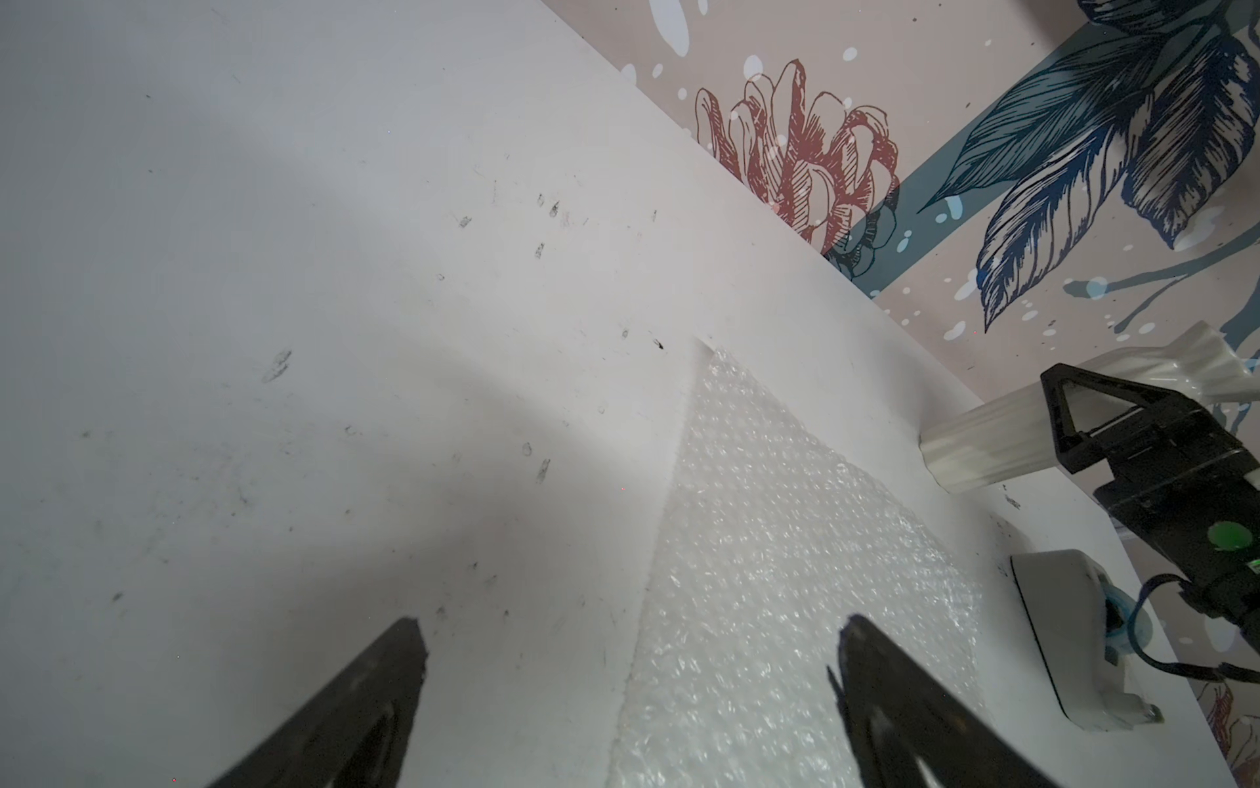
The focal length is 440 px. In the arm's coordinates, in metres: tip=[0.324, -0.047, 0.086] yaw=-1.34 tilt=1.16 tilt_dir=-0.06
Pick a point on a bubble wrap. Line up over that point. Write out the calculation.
Bubble wrap: at (789, 546)
Spot straight below the gripper: (502, 662)
Error right in the image ~ 0.156 m
Error up in the image ~ 0.058 m
Image right, in the arm's axes = (cos(yaw), sin(yaw)) = (cos(-1.34), sin(-1.34)) = (0.229, -0.973)
Image up, in the arm's axes = (-sin(yaw), cos(yaw)) = (0.973, 0.229)
Move = error right * image right + error up * image up = 0.156 * (0.229, -0.973) + 0.058 * (0.973, 0.229) = (0.092, -0.139) m
New position = tip + move = (0.324, -0.047) + (0.092, -0.139) = (0.416, -0.186) m
Length of the move = sqrt(0.092**2 + (-0.139)**2) = 0.167 m
Lined up already (within 0.02 m)? 0.167 >= 0.02, so no
